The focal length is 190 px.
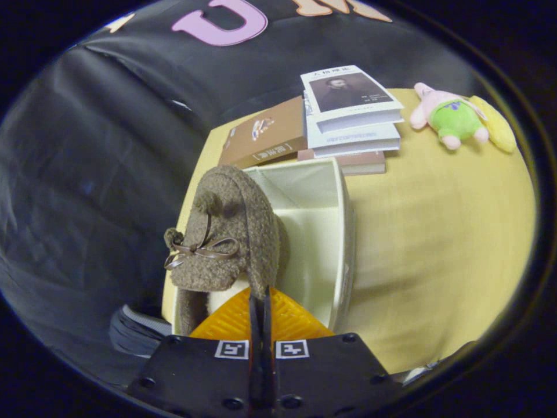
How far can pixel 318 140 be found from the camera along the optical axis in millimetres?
330

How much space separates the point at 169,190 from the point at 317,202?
0.72 m

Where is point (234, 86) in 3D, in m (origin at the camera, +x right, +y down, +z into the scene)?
(-0.172, -0.608, 0.638)

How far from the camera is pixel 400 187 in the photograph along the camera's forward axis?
30.1 cm

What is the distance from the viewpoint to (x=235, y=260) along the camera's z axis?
130 millimetres

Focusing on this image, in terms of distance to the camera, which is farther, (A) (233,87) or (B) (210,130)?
(B) (210,130)

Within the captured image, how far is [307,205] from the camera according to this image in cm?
33.5

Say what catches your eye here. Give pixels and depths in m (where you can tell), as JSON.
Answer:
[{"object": "tilted brown paperback book", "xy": [266, 136], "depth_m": 0.420}, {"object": "open cream fabric storage box", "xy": [336, 232]}, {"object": "thin brown ribbon bow", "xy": [193, 250], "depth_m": 0.134}, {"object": "green belly", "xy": [449, 119]}, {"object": "yellow cloth", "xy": [438, 232]}]

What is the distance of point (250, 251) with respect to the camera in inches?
5.30

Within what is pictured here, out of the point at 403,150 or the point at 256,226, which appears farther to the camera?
the point at 403,150

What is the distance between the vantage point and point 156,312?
0.50 m

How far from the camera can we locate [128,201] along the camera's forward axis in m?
0.60

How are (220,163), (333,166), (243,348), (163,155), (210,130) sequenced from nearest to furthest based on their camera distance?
(243,348)
(333,166)
(220,163)
(163,155)
(210,130)

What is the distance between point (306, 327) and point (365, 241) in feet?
0.80

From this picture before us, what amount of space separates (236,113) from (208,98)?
6.33 inches

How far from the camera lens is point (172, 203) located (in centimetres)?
78.4

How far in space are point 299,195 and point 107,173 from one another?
72.9 centimetres

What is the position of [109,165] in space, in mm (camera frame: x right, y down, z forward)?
(-648, -209, 500)
